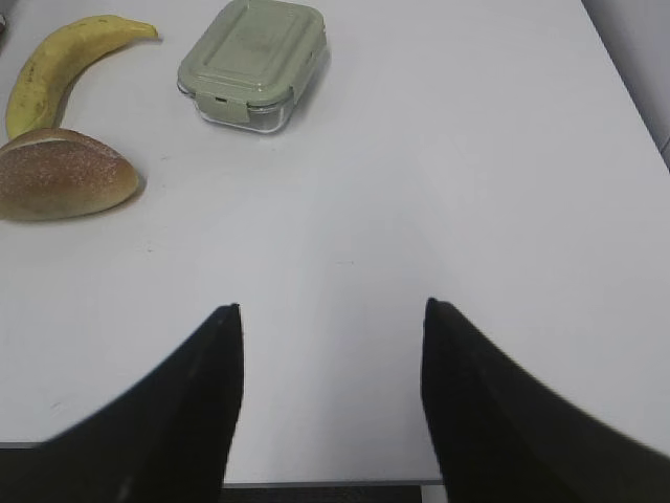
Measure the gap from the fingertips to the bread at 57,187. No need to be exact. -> About 33 centimetres
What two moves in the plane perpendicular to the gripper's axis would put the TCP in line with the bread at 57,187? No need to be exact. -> 19 centimetres left, 5 centimetres down
